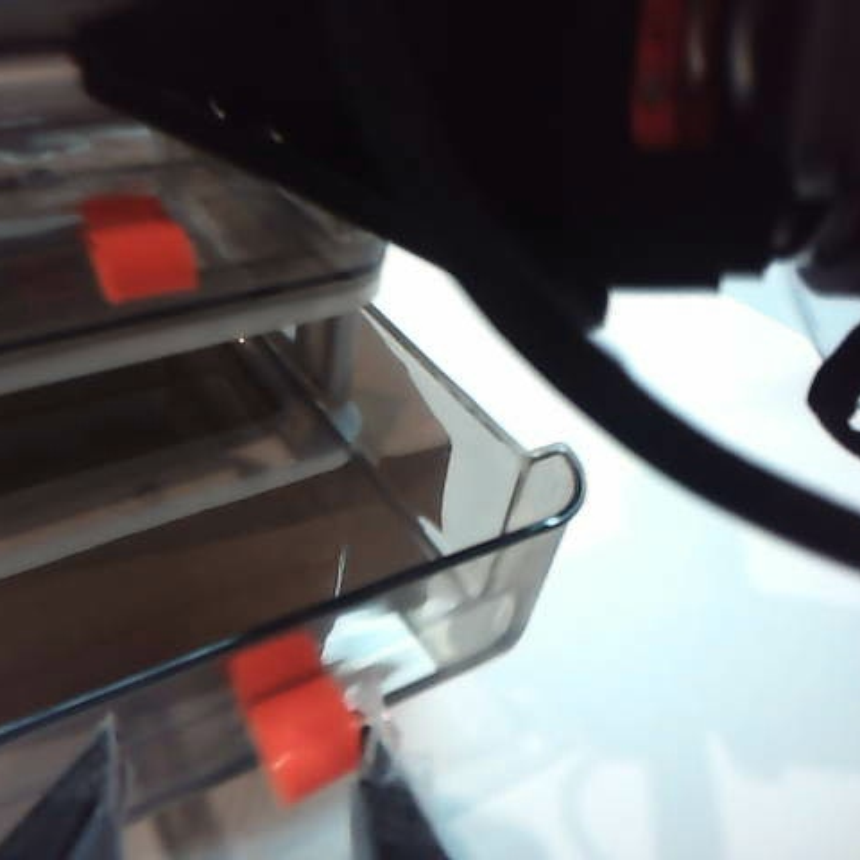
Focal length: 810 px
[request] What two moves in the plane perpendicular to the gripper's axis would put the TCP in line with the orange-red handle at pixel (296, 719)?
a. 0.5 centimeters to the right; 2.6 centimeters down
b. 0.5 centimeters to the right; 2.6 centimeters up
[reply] a.
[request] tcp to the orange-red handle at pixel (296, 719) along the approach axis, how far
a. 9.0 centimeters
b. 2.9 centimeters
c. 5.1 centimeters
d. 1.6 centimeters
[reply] b.
